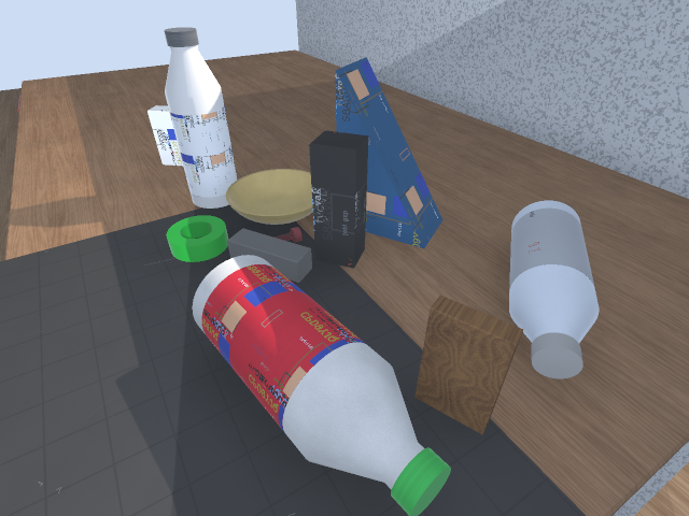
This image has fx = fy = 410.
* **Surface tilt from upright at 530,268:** 46 degrees
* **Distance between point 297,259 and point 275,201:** 0.151 meters
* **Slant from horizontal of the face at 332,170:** 90 degrees
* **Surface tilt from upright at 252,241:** 89 degrees
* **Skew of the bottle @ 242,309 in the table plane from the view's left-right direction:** 49 degrees
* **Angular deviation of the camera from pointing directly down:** 53 degrees
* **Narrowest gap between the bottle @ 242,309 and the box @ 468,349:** 0.020 meters
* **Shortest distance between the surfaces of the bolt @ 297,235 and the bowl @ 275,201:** 0.010 meters
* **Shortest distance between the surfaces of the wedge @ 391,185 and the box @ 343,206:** 0.031 meters
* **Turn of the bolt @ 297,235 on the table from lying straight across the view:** 28 degrees
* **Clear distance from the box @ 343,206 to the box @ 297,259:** 0.013 meters
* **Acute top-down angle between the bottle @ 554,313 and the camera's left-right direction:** 71 degrees
